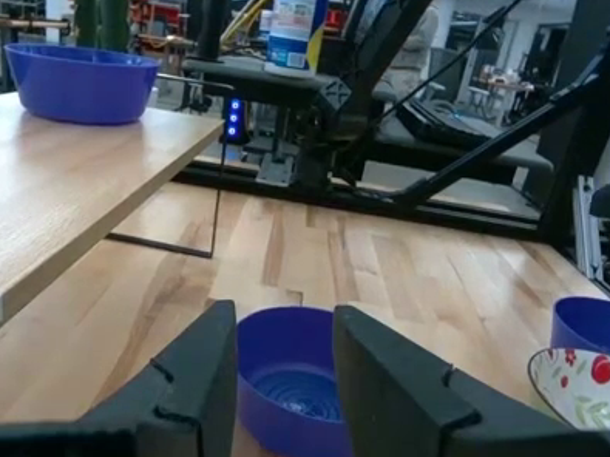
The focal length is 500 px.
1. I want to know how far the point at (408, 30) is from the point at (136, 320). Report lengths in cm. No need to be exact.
My estimate is 47cm.
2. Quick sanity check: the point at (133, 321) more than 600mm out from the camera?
no
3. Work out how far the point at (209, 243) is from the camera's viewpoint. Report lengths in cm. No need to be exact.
About 57cm.
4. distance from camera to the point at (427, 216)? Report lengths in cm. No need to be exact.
Its depth is about 79cm.
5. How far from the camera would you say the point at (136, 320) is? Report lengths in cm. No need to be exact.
Depth: 40cm.
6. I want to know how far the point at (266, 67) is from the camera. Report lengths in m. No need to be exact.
Maybe 1.02m.
